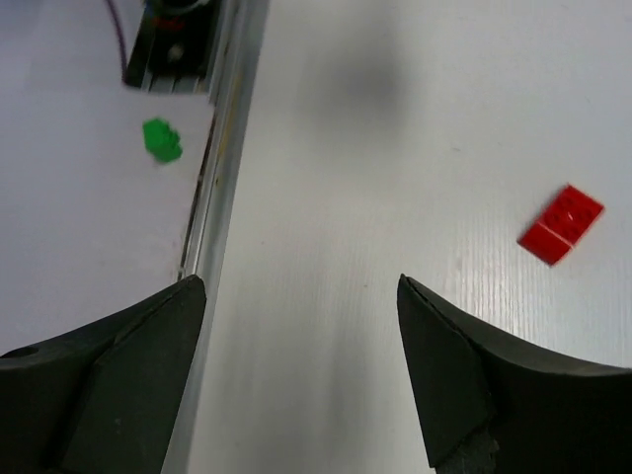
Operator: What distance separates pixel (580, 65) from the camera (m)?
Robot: 0.339
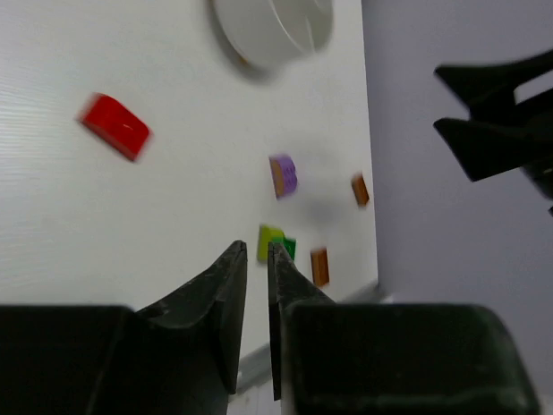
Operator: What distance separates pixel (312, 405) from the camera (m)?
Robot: 0.032
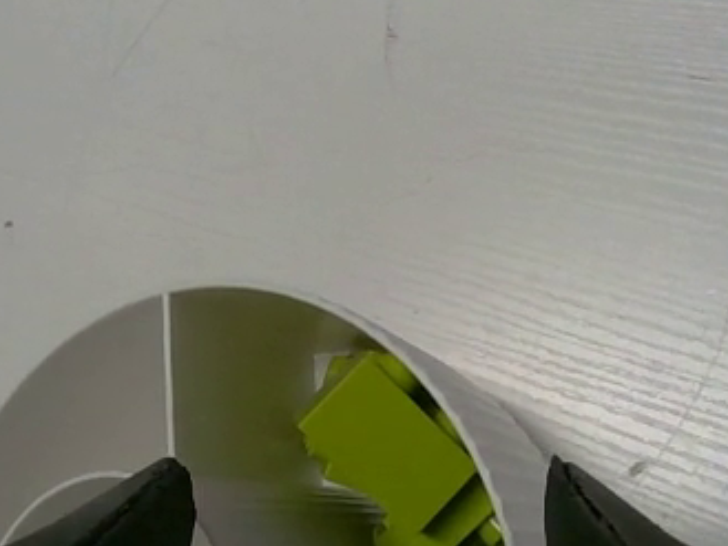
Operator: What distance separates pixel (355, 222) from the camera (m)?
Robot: 0.291
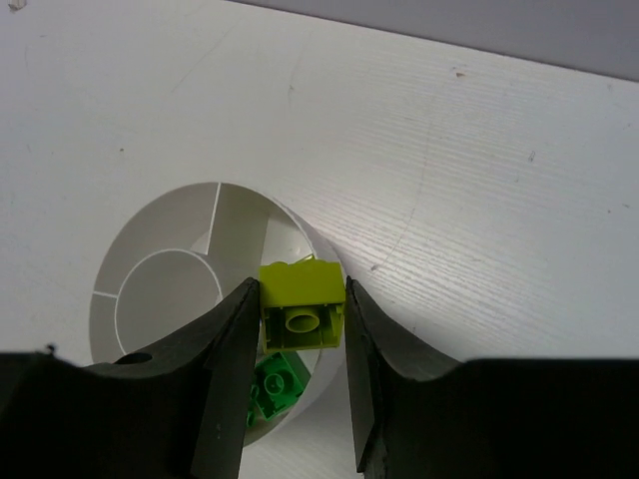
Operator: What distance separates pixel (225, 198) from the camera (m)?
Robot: 0.220
